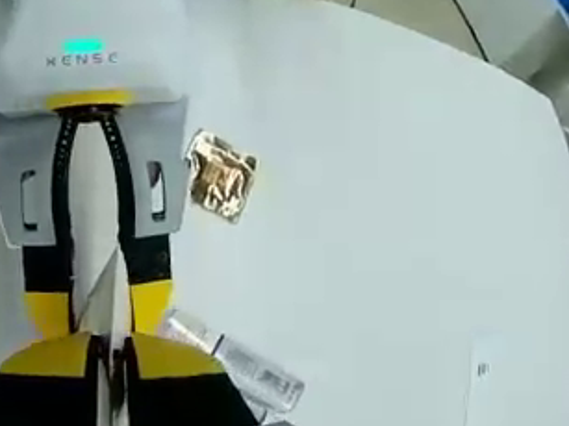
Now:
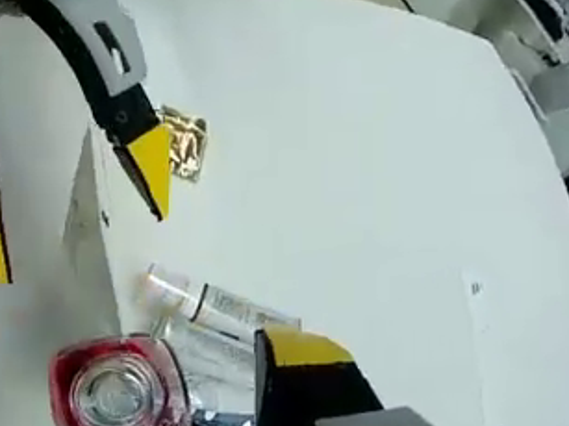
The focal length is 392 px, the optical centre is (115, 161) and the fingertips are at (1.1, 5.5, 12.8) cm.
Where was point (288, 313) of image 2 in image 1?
[294, 375]
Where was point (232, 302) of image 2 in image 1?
[243, 357]
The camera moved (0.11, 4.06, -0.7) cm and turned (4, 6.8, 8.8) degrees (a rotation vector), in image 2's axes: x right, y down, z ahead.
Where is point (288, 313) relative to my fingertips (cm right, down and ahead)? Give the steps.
In image 1: (294, 375)
Lens distortion: too large to triangulate
Depth by eye ≈ 26.9 cm
Right of the camera ≈ 13.6 cm
Down from the camera ≈ 12.0 cm
From the fingertips = (right, down, depth) − fingertips = (13.6, 12.0, 26.9) − (1.1, 5.5, 12.8) = (12.5, 6.5, 14.1) cm
Between the fingers? no
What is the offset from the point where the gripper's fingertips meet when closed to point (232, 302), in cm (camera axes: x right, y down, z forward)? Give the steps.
In image 1: (243, 357)
Lens distortion: too large to triangulate
Depth by eye ≈ 24.4 cm
Right of the camera ≈ 7.9 cm
Down from the camera ≈ 9.6 cm
From the fingertips = (right, down, depth) − fingertips = (7.9, 9.6, 24.4) − (1.1, 5.5, 12.8) = (6.8, 4.1, 11.6) cm
Between the fingers? no
